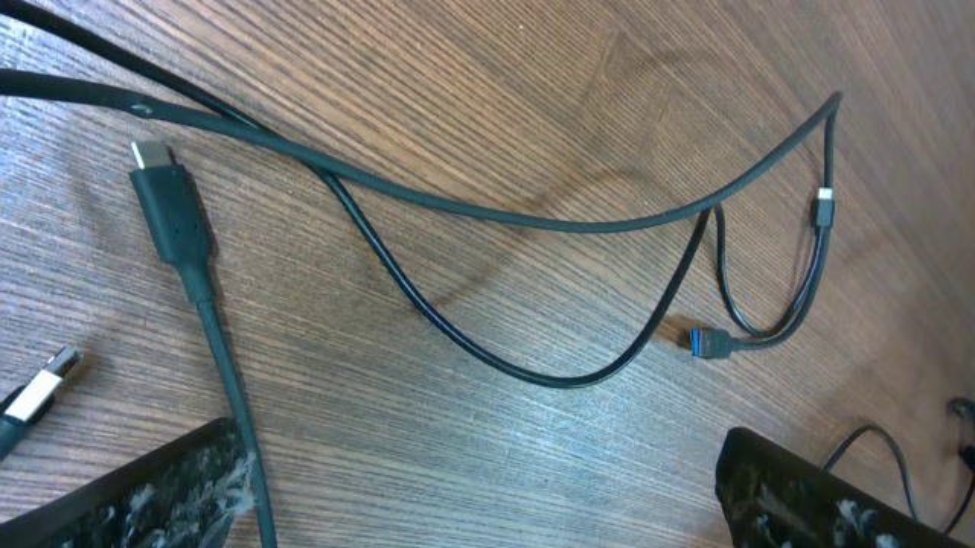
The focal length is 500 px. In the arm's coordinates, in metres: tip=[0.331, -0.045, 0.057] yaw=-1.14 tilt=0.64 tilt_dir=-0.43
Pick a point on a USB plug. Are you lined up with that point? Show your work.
USB plug: pixel (172, 206)
Where the gripper would land if lowered straight down: (374, 367)
Error right in the image ≈ -0.054 m
Error up in the image ≈ 0.048 m
Image right, in the arm's axes = (cos(yaw), sin(yaw)) = (cos(-1.14), sin(-1.14)) = (0.418, -0.909)
Image up, in the arm's axes = (-sin(yaw), cos(yaw)) = (0.909, 0.418)
Move = error right · image right + error up · image up = -0.054 · (0.418, -0.909) + 0.048 · (0.909, 0.418) = (0.021, 0.069) m
Target = tip + move = (0.331, -0.045) + (0.021, 0.069) = (0.352, 0.024) m
Distance to move = √(0.021² + 0.069²) = 0.072 m
Lined up (within 0.02 m)? 0.072 ≥ 0.02, so no
